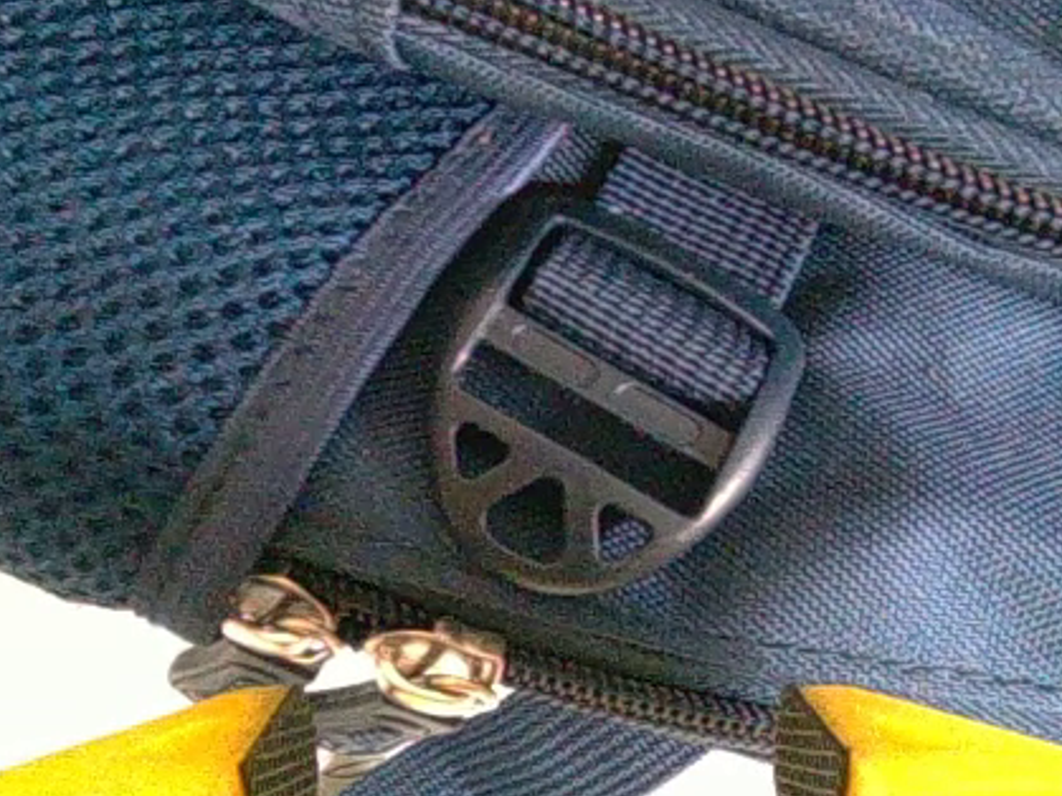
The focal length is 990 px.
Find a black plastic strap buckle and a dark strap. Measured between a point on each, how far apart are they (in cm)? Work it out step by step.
Black plastic strap buckle: pixel (581, 477), depth ≈ 11.2 cm
Dark strap: pixel (536, 769), depth ≈ 13.3 cm
Gap in the image plane ≈ 4.2 cm
Depth gap = 13.3 - 11.2 = 2.1 cm
Distance = sqrt(gap in the image plane^2 + depth gap^2) = sqrt(4.2^2 + 2.1^2) = 4.7 cm
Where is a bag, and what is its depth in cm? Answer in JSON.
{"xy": [700, 231], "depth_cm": 11.9}
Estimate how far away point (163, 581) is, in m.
0.108
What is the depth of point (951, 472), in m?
0.123
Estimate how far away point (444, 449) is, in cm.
11.2
